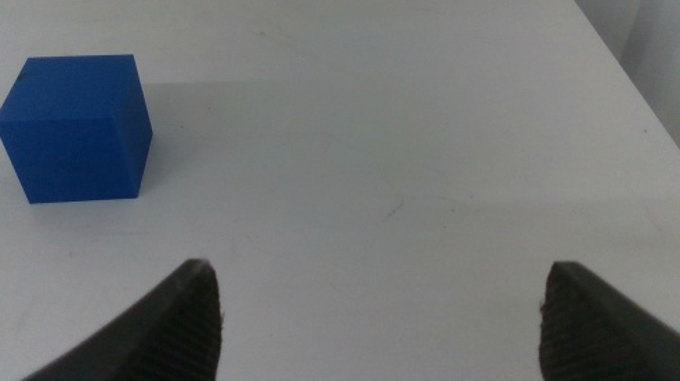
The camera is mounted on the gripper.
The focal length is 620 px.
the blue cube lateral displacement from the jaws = Left 0.128 m
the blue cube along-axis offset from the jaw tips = 0.158 m
